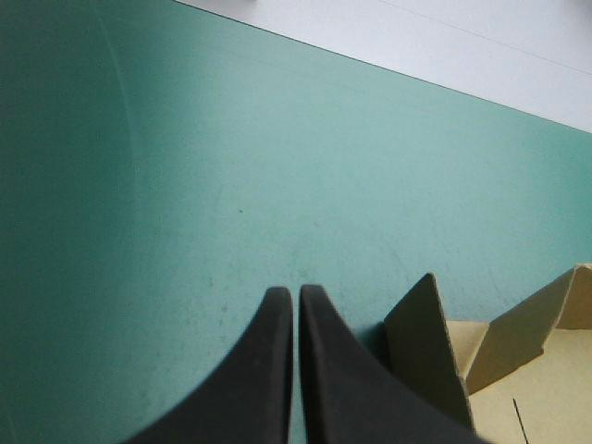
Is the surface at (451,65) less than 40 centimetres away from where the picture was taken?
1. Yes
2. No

2. No

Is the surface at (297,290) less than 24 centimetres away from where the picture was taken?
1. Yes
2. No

2. No

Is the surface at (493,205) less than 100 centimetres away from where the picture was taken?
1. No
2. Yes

2. Yes

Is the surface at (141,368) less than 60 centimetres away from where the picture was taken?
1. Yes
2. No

1. Yes

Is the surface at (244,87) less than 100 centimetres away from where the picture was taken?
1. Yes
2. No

1. Yes

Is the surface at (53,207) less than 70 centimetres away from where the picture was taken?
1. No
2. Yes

2. Yes

